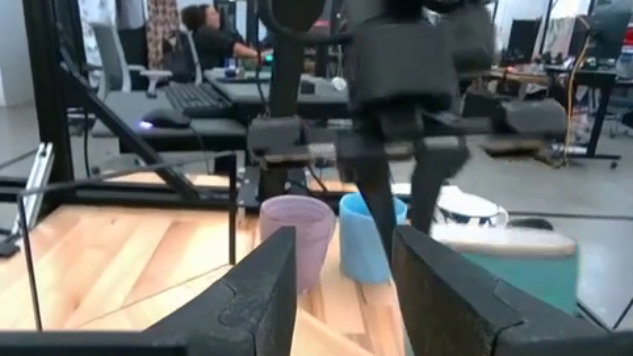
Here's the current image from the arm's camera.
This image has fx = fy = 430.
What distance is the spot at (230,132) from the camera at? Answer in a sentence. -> Looking through the camera, the spot at (230,132) is about 1.05 meters away.
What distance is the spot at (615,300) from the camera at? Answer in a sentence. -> Looking through the camera, the spot at (615,300) is about 1.98 meters away.
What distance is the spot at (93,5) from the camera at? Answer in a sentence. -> Looking through the camera, the spot at (93,5) is about 3.69 meters away.
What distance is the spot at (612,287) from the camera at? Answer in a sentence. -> Looking through the camera, the spot at (612,287) is about 2.07 meters away.
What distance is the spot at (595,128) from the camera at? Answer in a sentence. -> Looking through the camera, the spot at (595,128) is about 3.99 meters away.
